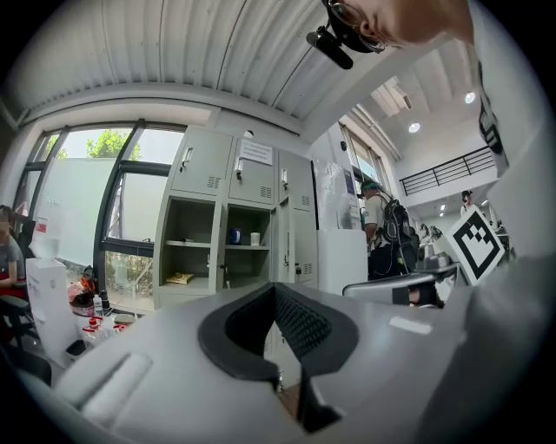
Locate a backpack and estimate the distance from the camera (centimeters). If it isn't there, say skip. -> [387, 233], 109.3 cm
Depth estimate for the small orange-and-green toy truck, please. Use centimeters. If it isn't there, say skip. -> skip
Give a pixel on the blue cup, and its distance along the optical axis in centimeters. If it isn't there, say skip. -> [234, 236], 67.8 cm
